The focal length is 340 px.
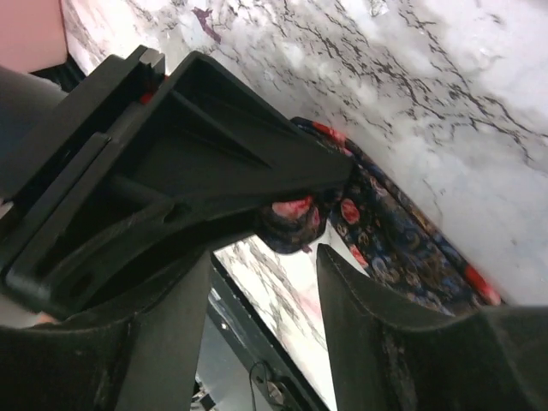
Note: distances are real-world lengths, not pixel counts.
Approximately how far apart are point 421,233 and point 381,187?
26mm

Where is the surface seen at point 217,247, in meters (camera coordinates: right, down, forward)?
(-0.027, 0.018, 0.153)

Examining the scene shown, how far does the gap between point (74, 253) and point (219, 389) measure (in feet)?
2.108

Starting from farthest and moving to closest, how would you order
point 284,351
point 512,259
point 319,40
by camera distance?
point 284,351
point 319,40
point 512,259

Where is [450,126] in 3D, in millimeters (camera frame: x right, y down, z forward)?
(61, -28, 117)

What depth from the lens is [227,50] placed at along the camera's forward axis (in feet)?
0.621

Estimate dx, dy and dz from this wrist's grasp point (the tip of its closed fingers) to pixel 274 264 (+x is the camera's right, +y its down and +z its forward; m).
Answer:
(0.005, 0.024, 0.109)

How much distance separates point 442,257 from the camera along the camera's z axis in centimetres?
13.9

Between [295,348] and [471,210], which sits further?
[295,348]

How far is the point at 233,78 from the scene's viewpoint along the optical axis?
136 millimetres

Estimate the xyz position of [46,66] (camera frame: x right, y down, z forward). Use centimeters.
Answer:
(-29.1, -17.9, 42.1)

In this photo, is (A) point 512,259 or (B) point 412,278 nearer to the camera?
(A) point 512,259

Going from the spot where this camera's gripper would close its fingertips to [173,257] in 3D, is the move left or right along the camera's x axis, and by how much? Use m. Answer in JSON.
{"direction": "left", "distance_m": 0.037}

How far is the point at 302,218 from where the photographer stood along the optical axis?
0.469 feet

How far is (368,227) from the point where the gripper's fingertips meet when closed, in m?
0.053

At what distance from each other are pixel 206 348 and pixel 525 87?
566mm

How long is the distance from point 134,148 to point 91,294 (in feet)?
0.152

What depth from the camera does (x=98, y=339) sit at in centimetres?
5.5

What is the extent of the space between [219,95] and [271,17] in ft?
0.160

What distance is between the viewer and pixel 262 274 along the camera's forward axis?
0.926ft

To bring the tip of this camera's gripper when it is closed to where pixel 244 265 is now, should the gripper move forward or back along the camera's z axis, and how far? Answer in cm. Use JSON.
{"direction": "forward", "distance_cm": 15.3}

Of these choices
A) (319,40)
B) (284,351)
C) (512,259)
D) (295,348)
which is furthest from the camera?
(284,351)

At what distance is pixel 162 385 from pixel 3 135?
91 mm

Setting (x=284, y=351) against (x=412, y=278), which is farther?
(x=284, y=351)

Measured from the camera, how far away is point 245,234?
15.6 centimetres

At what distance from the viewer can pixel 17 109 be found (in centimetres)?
10.9

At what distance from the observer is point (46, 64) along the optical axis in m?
0.418
